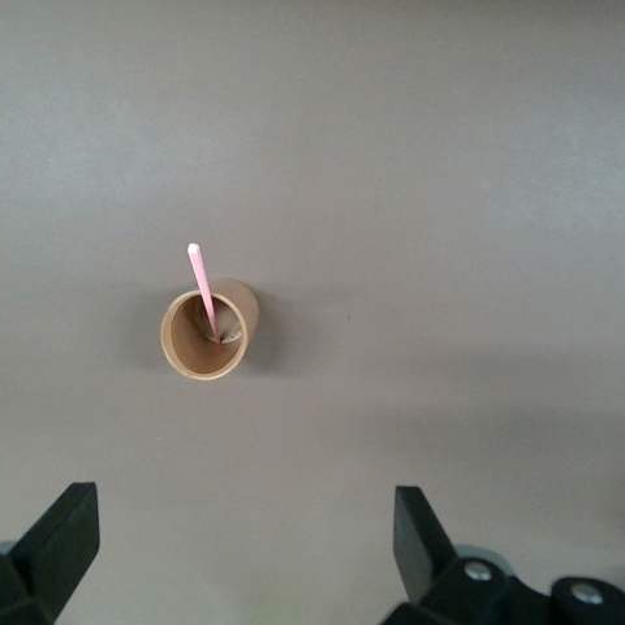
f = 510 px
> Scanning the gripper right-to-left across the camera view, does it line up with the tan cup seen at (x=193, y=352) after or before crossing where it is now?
after
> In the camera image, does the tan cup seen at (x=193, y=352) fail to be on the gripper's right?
yes
